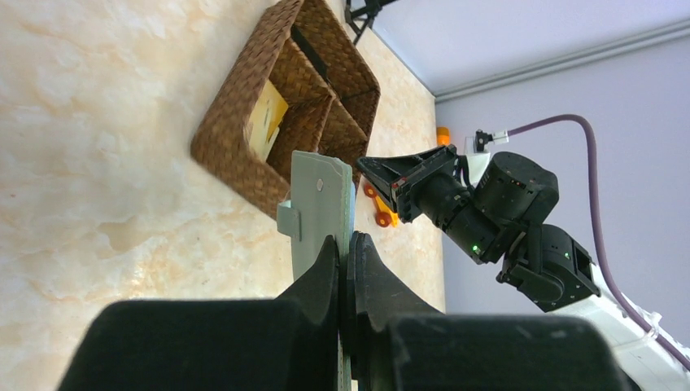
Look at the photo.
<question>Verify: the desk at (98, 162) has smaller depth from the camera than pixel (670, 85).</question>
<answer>yes</answer>
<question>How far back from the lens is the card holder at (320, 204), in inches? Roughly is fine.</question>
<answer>5 inches</answer>
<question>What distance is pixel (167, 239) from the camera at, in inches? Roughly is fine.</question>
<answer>13 inches</answer>
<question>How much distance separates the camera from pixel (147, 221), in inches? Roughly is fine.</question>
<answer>12 inches</answer>
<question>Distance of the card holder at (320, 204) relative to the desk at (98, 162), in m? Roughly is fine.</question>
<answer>0.25 metres</answer>
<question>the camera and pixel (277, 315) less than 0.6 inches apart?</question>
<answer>no</answer>
